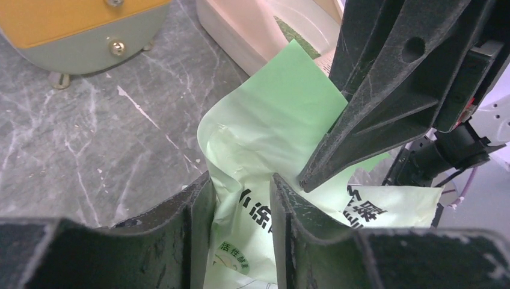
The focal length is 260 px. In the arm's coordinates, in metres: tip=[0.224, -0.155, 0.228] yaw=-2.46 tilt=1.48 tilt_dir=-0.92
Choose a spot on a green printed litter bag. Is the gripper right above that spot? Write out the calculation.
Green printed litter bag: at (263, 129)
Going straight down, the gripper lands at: (243, 176)
Gap right in the picture ≈ -0.002 m
Gap up in the picture ≈ 0.008 m
Picture right, in the arm's axes = (cos(yaw), sin(yaw)) = (cos(-2.46), sin(-2.46)) = (-0.777, -0.630)
Picture up, in the arm's axes = (-sin(yaw), cos(yaw)) = (0.630, -0.777)
Move = gap right × picture right + gap up × picture up = -0.002 × (-0.777, -0.630) + 0.008 × (0.630, -0.777) = (0.007, -0.005) m
New position = tip + move = (0.224, -0.155) + (0.007, -0.005) = (0.231, -0.160) m
Distance to move = √(0.007² + (-0.005)²) = 0.009 m
Lined up (within 0.02 m)? 0.009 < 0.02, so yes
